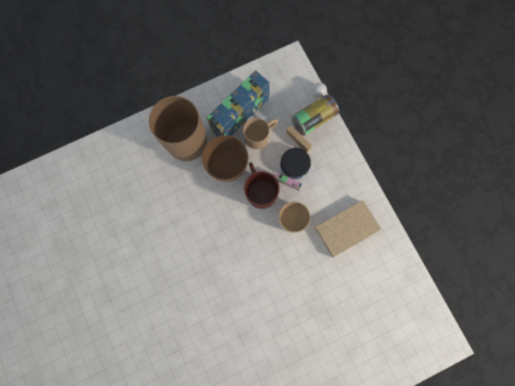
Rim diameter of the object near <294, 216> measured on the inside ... 7.9 cm
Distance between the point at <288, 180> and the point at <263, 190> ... 7.7 cm
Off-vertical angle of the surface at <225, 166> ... 90°
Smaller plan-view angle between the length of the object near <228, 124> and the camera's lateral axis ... 46°
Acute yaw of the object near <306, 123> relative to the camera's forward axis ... 61°
